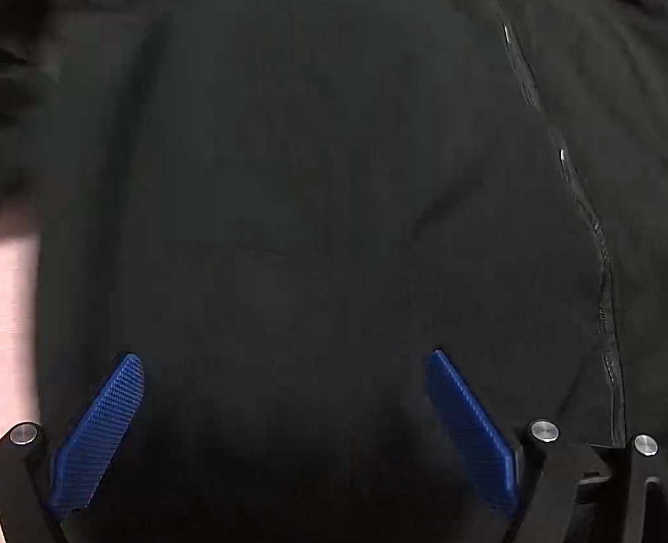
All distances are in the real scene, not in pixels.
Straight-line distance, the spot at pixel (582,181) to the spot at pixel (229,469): 23.0 centimetres.
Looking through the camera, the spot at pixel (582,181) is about 19.1 centimetres away.
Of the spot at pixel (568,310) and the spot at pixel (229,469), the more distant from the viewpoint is the spot at pixel (568,310).
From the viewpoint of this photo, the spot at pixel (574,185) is 19.0 centimetres away.
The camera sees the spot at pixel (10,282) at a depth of 16.7 centimetres.
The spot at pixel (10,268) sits 16.8 centimetres from the camera.
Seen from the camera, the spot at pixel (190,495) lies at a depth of 14.1 centimetres.
